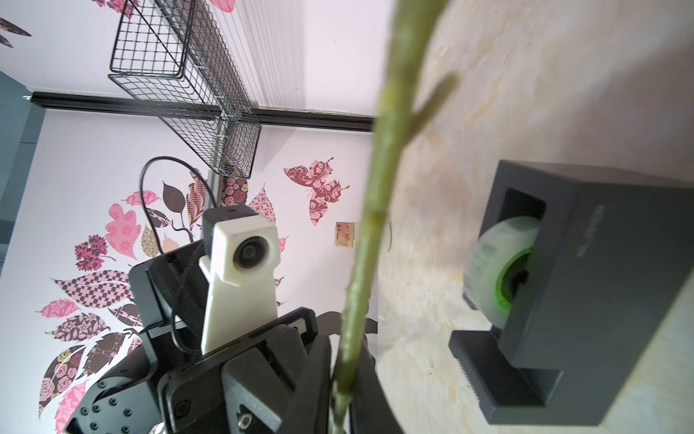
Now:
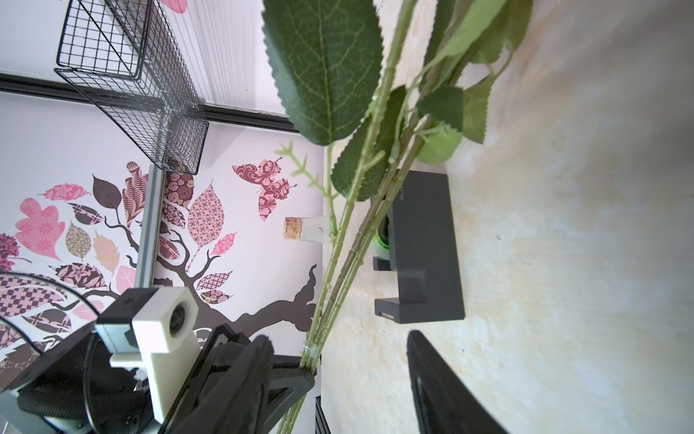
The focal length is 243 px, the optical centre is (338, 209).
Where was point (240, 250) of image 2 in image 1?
[291, 256]
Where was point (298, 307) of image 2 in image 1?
hidden
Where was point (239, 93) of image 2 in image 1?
[290, 92]
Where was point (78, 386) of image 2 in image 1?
moved
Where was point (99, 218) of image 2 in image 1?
[167, 222]
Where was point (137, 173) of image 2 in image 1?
[198, 179]
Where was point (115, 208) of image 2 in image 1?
[180, 212]
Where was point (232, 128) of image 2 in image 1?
[283, 130]
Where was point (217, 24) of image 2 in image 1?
[264, 17]
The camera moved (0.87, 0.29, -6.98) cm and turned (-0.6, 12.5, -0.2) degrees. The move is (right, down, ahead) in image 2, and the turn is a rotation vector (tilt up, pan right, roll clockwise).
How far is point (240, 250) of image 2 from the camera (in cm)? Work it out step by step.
Match in image 1: (291, 256)
Lens distortion: small
Corrected for the turn = (291, 256) rotated by (0.6, -12.5, 0.2) degrees = (233, 256)
Parallax in x = 233 - 240 = -7 px, too small to triangulate
Depth by eye ≈ 68.4 cm
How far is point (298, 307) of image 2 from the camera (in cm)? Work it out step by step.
Match in image 1: hidden, so can't triangulate
Depth by eye ≈ 70.3 cm
